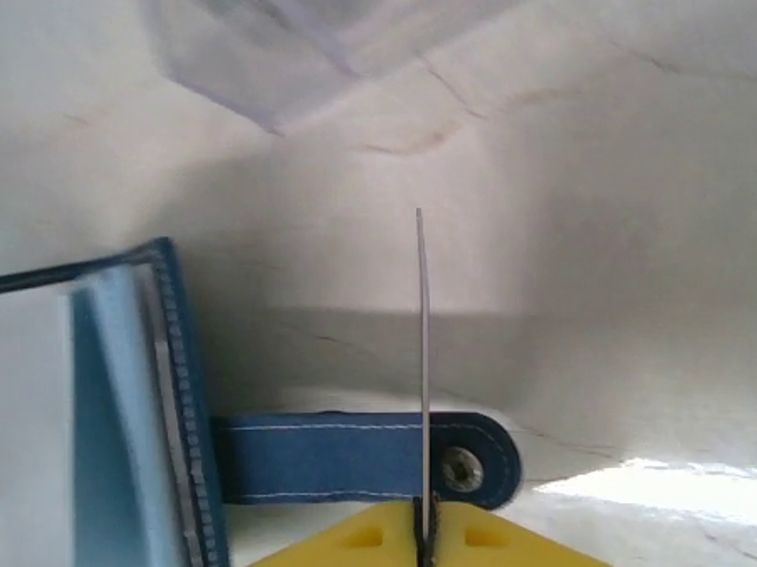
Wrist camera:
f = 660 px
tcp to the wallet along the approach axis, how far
4.4 cm
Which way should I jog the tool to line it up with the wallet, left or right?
Left
